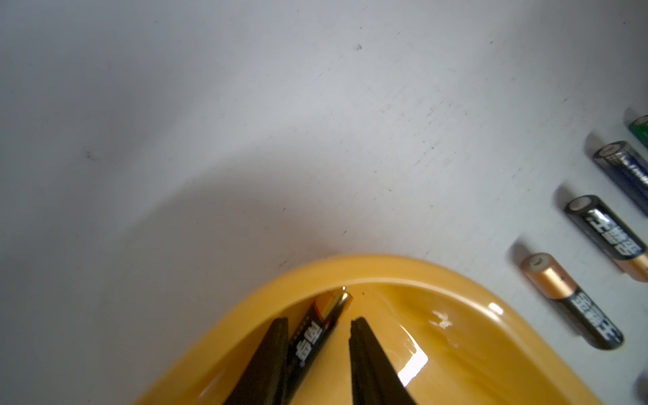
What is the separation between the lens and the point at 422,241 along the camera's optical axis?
11.7cm

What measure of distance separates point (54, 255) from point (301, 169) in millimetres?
121

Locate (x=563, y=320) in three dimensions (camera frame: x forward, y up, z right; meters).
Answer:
(0.119, -0.060, 0.127)

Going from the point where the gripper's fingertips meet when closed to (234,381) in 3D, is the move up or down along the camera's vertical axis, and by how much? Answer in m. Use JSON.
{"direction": "down", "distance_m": 0.027}

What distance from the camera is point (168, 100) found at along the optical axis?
0.384 feet

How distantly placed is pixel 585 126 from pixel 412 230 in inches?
4.72

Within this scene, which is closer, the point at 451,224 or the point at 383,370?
the point at 383,370

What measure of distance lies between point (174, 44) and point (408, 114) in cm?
13.0

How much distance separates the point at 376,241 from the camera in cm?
11.5

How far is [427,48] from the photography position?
12.9 cm

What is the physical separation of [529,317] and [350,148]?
12.4cm

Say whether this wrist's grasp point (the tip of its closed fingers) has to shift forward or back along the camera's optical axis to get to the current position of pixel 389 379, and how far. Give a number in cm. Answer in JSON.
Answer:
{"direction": "back", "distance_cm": 3.1}

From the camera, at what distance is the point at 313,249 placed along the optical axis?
113 mm

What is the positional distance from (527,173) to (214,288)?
0.174 metres

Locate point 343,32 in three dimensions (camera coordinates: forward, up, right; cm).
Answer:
(12.7, 8.7, 1.2)

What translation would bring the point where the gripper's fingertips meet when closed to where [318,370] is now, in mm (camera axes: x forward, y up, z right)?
(10, -24, -1)

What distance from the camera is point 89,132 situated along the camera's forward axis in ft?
0.370

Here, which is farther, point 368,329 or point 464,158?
point 464,158

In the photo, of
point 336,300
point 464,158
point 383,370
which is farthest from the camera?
point 464,158

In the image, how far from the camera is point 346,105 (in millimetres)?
122

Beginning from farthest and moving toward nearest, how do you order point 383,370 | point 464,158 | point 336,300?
point 464,158
point 336,300
point 383,370

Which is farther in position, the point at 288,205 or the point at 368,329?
the point at 288,205

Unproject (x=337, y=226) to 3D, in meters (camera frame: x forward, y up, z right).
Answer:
(0.115, -0.013, 0.008)

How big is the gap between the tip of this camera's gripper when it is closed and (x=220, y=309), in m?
0.049

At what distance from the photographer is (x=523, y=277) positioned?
0.119 meters

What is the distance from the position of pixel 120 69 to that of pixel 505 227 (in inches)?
8.53

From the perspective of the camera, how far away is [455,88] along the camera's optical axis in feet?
0.418
